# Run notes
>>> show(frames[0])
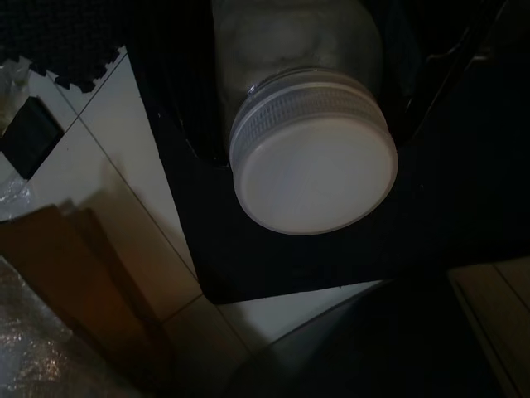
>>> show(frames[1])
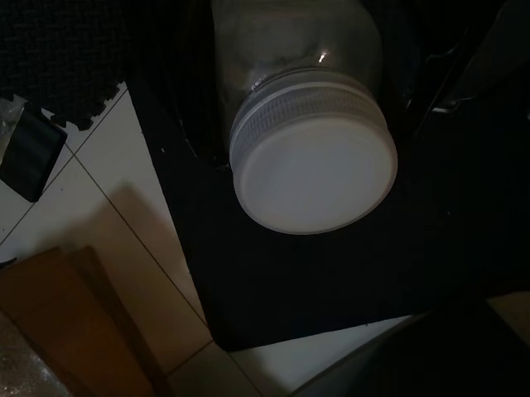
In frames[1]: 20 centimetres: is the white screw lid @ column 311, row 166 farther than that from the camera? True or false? False.
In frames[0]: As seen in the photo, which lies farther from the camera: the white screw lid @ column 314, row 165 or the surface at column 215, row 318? The surface at column 215, row 318.
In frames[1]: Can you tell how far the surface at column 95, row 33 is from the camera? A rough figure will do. Around 69 centimetres.
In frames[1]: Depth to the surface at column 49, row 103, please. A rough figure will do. Around 76 centimetres.
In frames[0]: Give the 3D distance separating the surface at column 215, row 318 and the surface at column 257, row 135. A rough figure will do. Around 87 centimetres.
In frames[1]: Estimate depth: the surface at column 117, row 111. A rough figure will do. Around 81 centimetres.
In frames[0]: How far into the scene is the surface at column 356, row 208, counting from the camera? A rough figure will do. Around 7 centimetres.
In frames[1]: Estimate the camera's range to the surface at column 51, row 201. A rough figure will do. Around 90 centimetres.
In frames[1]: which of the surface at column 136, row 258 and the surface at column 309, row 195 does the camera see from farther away The surface at column 136, row 258.
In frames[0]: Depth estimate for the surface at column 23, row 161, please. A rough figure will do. Around 97 centimetres.
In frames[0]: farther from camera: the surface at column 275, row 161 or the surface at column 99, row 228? The surface at column 99, row 228.
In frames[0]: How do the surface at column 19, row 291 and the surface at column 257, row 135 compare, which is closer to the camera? The surface at column 257, row 135.
